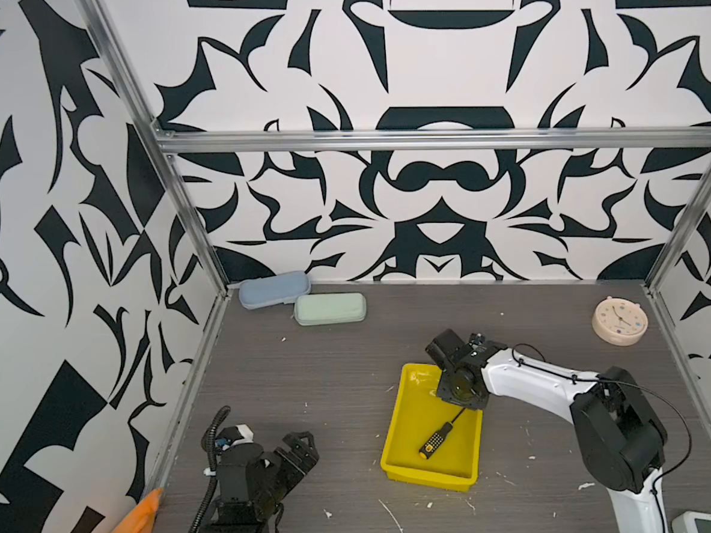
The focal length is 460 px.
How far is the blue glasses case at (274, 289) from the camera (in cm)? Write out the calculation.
Edges: (238, 297), (309, 281)
True size ≈ 18.4 cm
Size in the image = √((309 - 238)² + (297 - 281)²) = 73 px
Distance from the camera = focal length · true size / size in the image = 460 · 18.4 / 73 = 115.9 cm
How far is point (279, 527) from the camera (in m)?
0.71
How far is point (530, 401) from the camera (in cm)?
65.3
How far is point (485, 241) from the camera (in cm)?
118.7
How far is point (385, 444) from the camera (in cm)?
86.5
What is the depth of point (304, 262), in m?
1.23
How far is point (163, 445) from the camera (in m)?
0.99
